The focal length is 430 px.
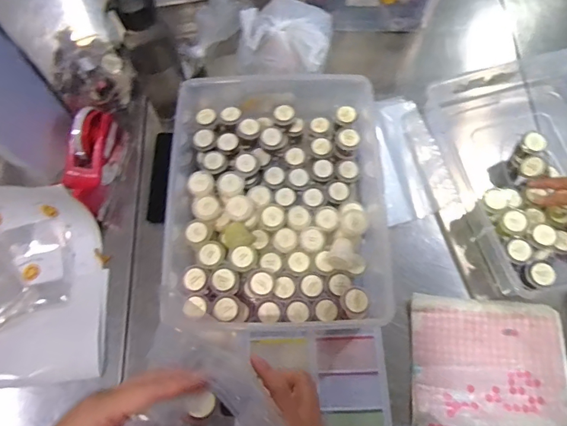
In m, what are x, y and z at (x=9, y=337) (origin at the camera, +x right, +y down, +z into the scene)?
(-0.385, 0.175, 0.592)

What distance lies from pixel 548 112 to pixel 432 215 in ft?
0.906

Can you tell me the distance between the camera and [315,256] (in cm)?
61.8

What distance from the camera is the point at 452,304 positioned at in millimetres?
616

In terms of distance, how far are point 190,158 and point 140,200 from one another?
0.342ft

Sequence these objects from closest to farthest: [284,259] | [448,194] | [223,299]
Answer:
1. [223,299]
2. [284,259]
3. [448,194]

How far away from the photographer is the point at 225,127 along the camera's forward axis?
675 millimetres

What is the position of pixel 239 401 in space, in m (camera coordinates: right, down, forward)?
(-0.043, 0.186, 0.421)

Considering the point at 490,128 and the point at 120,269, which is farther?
the point at 490,128

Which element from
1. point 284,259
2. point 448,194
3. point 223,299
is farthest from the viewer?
point 448,194

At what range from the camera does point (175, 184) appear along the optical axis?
57.5cm

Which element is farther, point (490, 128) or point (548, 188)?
point (490, 128)

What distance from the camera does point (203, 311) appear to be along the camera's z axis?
0.552m

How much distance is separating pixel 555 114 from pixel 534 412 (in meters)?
0.470

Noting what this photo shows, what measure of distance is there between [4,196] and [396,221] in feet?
1.968

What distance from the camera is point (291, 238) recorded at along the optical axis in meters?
0.629

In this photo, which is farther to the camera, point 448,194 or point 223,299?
point 448,194

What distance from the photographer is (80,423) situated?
27.8 cm

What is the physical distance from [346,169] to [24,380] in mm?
553

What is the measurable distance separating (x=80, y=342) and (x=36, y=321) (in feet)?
0.226

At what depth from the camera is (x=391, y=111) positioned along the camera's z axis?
0.729 m

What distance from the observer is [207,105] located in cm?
65.9

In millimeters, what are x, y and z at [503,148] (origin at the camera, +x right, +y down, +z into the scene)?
(367, -109, 718)
